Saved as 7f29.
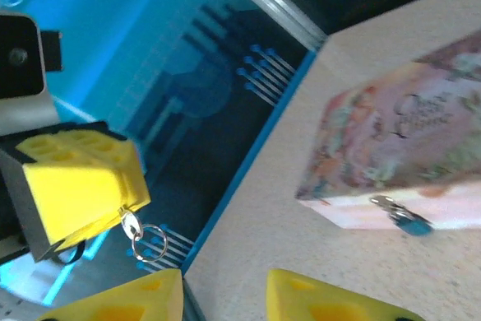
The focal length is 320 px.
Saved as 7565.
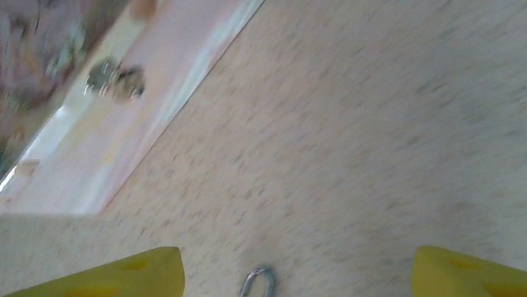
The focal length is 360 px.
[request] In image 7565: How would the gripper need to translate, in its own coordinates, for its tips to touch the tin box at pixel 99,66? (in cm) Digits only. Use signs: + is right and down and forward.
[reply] [-11.3, -1.7, 13.1]
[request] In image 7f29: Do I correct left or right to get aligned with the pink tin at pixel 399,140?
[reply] right
